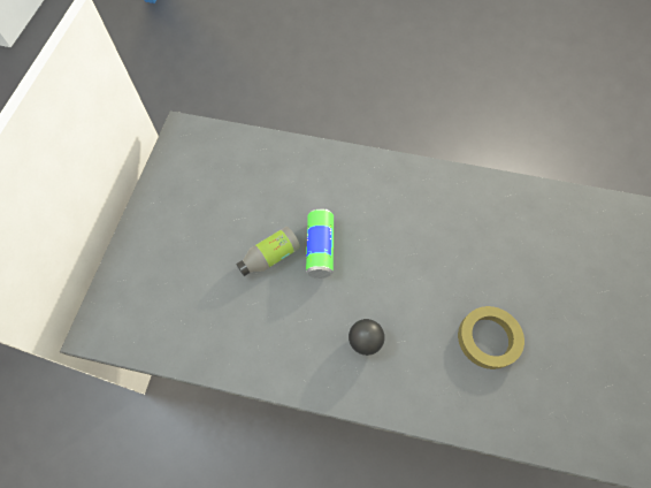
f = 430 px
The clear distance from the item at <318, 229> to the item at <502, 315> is 0.26 m.
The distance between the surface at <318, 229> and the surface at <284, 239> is 0.07 m.
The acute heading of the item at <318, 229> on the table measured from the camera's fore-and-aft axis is 2°.
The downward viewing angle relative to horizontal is 63°.
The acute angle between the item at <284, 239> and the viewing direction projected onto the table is 52°.
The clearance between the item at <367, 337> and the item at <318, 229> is 0.11 m.
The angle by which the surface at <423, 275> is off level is 0°.
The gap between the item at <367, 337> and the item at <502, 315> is 0.14 m.
